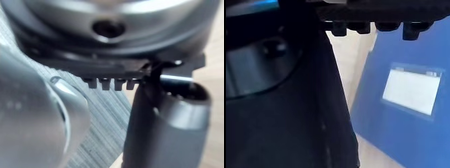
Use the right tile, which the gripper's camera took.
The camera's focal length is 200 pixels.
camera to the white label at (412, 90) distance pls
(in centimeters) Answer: 24 centimeters
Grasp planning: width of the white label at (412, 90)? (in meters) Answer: 0.04 meters
